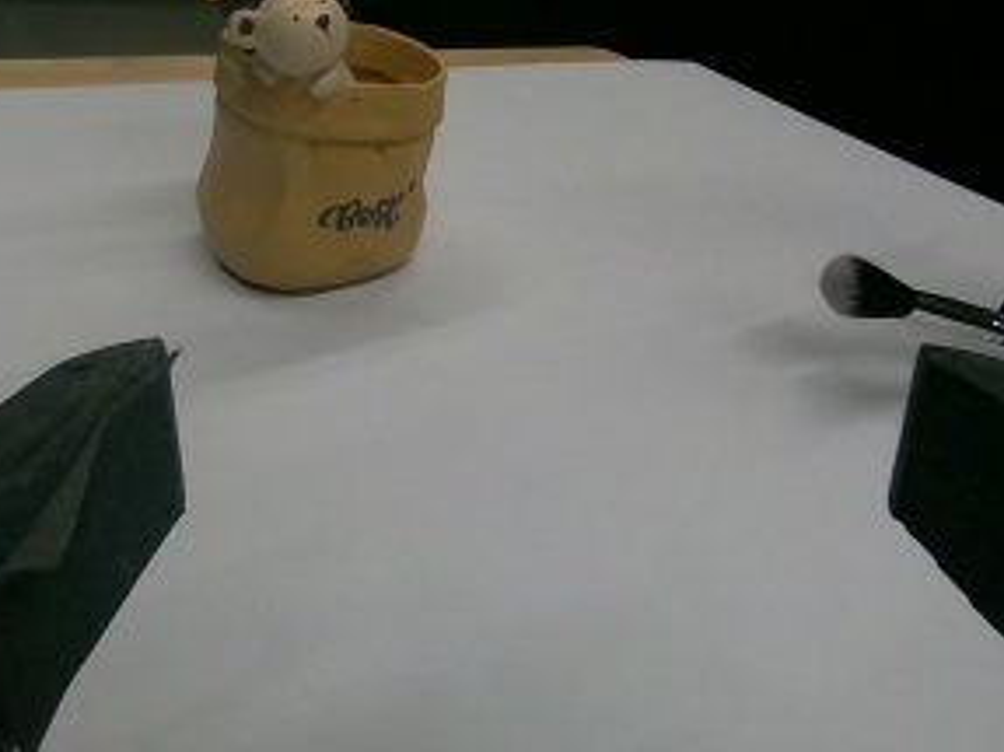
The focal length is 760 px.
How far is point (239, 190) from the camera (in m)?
0.253
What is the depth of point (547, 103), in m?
0.509
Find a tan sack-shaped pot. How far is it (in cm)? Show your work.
Pixel: (316, 162)
Edge pixels: (212, 141), (423, 172)
Apparent size = √((423 - 212)² + (172 - 141)²) = 213 px
Physical size ≈ 7.2 cm
Distance from the camera = focal length × physical size / apparent size = 760 × 7.2 / 213 = 25.7 cm
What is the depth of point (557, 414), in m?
0.247
